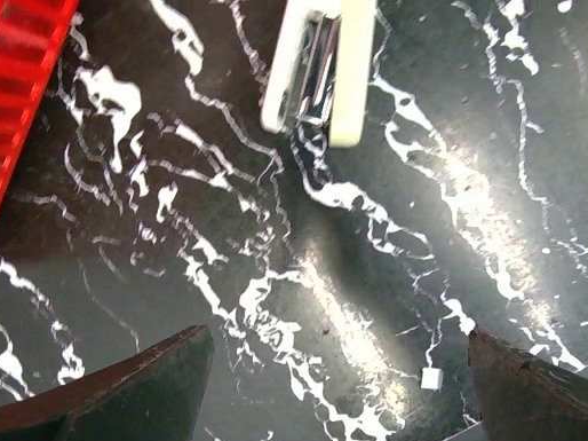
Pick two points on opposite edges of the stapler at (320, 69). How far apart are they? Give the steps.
True size ≈ 4.9 cm
Endpoints: (273, 63), (368, 75)
Size in pixels = √((368 - 273)² + (75 - 63)²) = 96 px
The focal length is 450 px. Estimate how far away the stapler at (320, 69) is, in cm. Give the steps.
Distance from the camera = focal length · true size / size in pixels = 450 · 4.9 / 96 = 23.0 cm
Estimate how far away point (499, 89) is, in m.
0.25
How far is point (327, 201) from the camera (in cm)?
26.5
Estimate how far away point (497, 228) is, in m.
0.27
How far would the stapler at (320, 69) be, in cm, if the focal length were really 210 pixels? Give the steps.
Distance from the camera = focal length · true size / size in pixels = 210 · 4.9 / 96 = 10.7 cm
